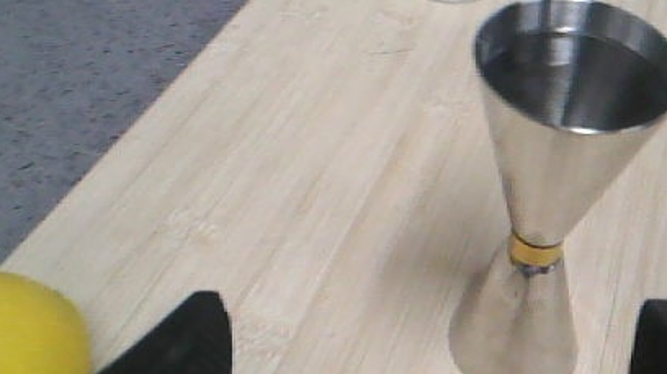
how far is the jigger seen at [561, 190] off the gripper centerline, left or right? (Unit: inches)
Right: 1 in.

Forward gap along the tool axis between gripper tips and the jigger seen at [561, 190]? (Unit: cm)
7 cm.

